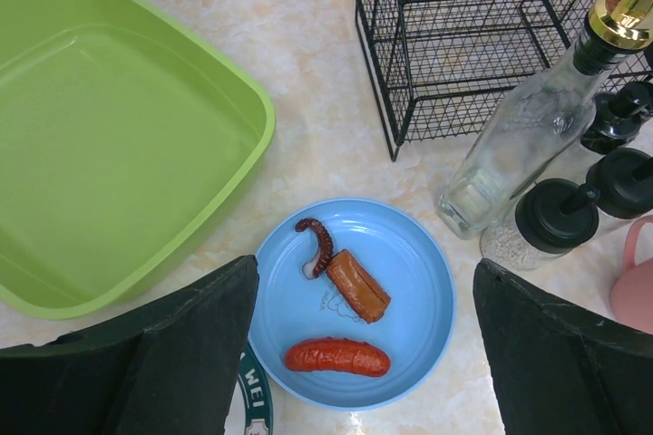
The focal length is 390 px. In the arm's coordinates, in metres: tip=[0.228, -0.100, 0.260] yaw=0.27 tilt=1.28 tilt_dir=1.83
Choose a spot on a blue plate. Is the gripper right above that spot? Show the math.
Blue plate: pixel (303, 312)
Spot straight below the gripper: (346, 338)
Gap right in the image: about -0.042 m
Gap up in the image: about 0.026 m
Image right, in the arm's axes = (cos(yaw), sin(yaw)) = (cos(0.27), sin(0.27)) = (0.964, 0.267)
Image up, in the arm's axes = (-sin(yaw), cos(yaw)) = (-0.267, 0.964)
Move = gap right * image right + gap up * image up = -0.042 * (0.964, 0.267) + 0.026 * (-0.267, 0.964) = (-0.047, 0.014) m
New position = tip + move = (0.228, -0.100) + (-0.047, 0.014) = (0.181, -0.086) m
Distance to move = sqrt((-0.047)^2 + 0.014^2) = 0.049 m
Lined up (within 0.02 m)? 0.049 >= 0.02, so no
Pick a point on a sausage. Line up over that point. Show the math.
Sausage: pixel (345, 355)
Spot straight below the gripper: (346, 338)
Gap right in the image: about 0.000 m
Gap up in the image: about -0.015 m
Image right, in the arm's axes = (cos(yaw), sin(yaw)) = (cos(0.27), sin(0.27)) = (0.964, 0.267)
Image up, in the arm's axes = (-sin(yaw), cos(yaw)) = (-0.267, 0.964)
Move = gap right * image right + gap up * image up = 0.000 * (0.964, 0.267) + (-0.015) * (-0.267, 0.964) = (0.004, -0.014) m
New position = tip + move = (0.228, -0.100) + (0.004, -0.014) = (0.232, -0.114) m
Distance to move = sqrt(0.004^2 + (-0.014)^2) = 0.015 m
Lined up before moving (within 0.02 m)? 0.015 < 0.02, so yes
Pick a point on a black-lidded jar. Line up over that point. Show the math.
Black-lidded jar: pixel (549, 224)
Spot straight below the gripper: (346, 338)
Gap right in the image: about 0.160 m
Gap up in the image: about 0.081 m
Image right, in the arm's axes = (cos(yaw), sin(yaw)) = (cos(0.27), sin(0.27)) = (0.964, 0.267)
Image up, in the arm's axes = (-sin(yaw), cos(yaw)) = (-0.267, 0.964)
Move = gap right * image right + gap up * image up = 0.160 * (0.964, 0.267) + 0.081 * (-0.267, 0.964) = (0.133, 0.121) m
New position = tip + move = (0.228, -0.100) + (0.133, 0.121) = (0.361, 0.021) m
Distance to move = sqrt(0.133^2 + 0.121^2) = 0.180 m
Lined up before moving (within 0.02 m)? 0.180 >= 0.02, so no
